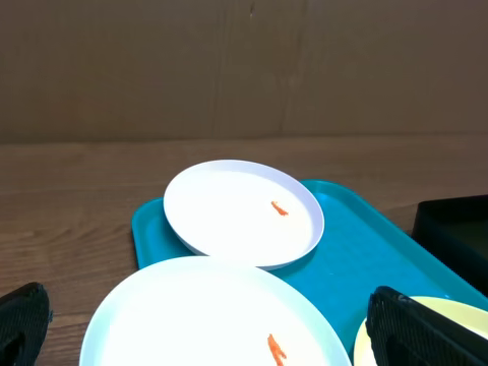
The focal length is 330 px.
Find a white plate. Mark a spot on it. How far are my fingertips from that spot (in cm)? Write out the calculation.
Where the fingertips would meet: at (205, 301), depth: about 9.5 cm
White plate: at (192, 313), depth: about 27.5 cm
Forward = object depth - fingertip depth = 27.5 - 9.5 = 18.0 cm
Right of the fingertips: about -1.2 cm
Down from the fingertips: about 7.4 cm
Distance = sqrt(forward^2 + right^2 + down^2) = sqrt(18.0^2 + (-1.2)^2 + 7.4^2) = 19.5 cm
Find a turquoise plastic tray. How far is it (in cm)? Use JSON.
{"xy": [366, 255], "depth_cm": 36.7}
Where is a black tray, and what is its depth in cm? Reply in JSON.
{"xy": [473, 230], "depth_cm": 42.0}
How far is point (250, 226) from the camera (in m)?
0.388
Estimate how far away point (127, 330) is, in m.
0.248
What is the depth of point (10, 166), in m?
0.493
